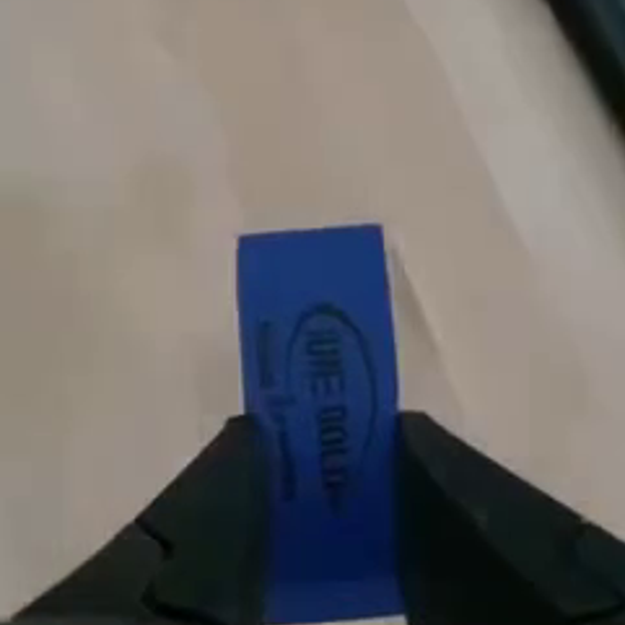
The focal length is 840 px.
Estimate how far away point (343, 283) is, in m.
0.105
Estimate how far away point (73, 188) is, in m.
0.265
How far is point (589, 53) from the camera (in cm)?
33.5
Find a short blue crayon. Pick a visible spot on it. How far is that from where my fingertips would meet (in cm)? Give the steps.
Where the fingertips would meet: at (322, 448), depth ≈ 10.9 cm
Short blue crayon: at (312, 395), depth ≈ 10.2 cm
Forward = object depth − fingertip depth = 10.2 − 10.9 = -0.7 cm
Right of the fingertips ≈ -0.2 cm
Down from the fingertips ≈ -0.8 cm
Straight-line distance = √(forward² + right² + down²) = √((-0.7)² + (-0.2)² + (-0.8)²) = 1.1 cm
